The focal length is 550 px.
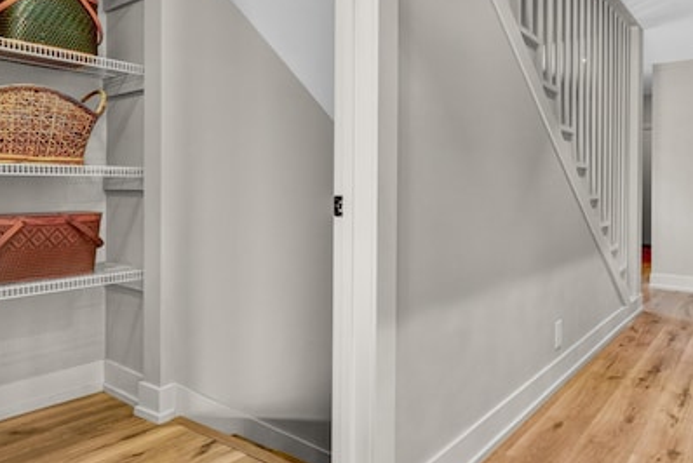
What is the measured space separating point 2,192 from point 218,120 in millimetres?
896

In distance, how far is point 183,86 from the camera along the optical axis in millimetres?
2348

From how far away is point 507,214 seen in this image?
204cm

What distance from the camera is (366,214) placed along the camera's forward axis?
4.51 ft

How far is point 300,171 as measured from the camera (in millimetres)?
2111

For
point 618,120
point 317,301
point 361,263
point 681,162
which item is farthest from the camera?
point 681,162

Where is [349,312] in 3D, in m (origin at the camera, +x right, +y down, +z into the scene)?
(0.01, 0.21, 1.42)

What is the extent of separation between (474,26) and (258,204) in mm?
1053

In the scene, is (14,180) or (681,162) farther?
(681,162)

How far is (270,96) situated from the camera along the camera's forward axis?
2153 mm

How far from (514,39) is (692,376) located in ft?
6.22

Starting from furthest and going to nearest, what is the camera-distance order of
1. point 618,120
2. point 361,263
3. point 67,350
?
point 618,120 > point 67,350 > point 361,263

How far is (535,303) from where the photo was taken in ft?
7.52

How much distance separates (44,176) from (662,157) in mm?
4961

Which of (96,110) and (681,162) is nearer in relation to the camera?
(96,110)

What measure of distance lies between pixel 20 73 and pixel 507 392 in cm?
233

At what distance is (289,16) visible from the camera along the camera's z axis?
6.72 feet

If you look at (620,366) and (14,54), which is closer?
(14,54)

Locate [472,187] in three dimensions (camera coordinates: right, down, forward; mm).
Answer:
(432, -151, 1815)

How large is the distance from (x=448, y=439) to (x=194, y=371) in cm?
116

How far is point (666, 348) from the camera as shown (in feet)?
9.95

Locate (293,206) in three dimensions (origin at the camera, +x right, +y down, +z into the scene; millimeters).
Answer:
(-192, -98, 2134)

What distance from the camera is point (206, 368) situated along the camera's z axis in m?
2.38
